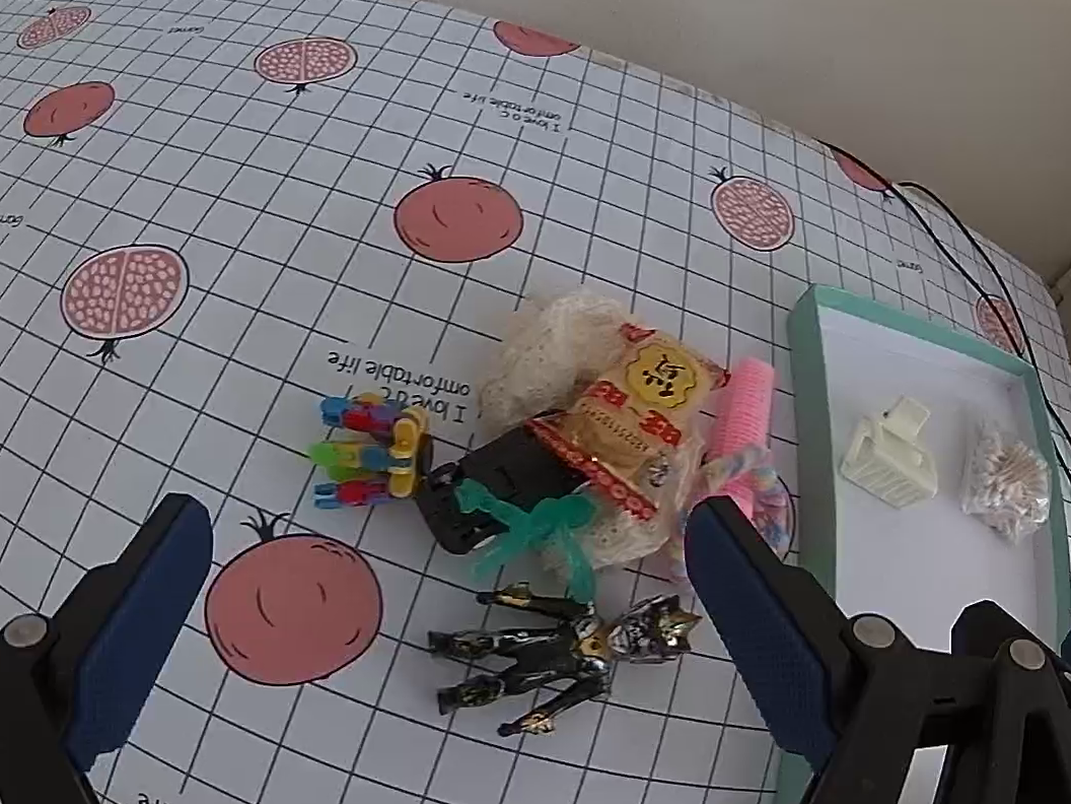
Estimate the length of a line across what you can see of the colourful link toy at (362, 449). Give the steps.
Real span ≈ 4.7 cm
Endpoints: (307, 453), (429, 445)
Apparent span = sqrt((429 - 307)^2 + (453 - 445)^2) = 122 px
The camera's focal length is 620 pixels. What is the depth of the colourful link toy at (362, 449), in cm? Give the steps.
Depth = focal length * real span / apparent span = 620 * 4.7 / 122 = 23.9 cm
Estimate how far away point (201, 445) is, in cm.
25.4
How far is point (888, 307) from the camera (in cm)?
30.3
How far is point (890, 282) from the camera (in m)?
0.357
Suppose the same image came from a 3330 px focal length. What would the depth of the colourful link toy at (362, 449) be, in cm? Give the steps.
Depth = focal length * real span / apparent span = 3330 * 4.7 / 122 = 128.3 cm
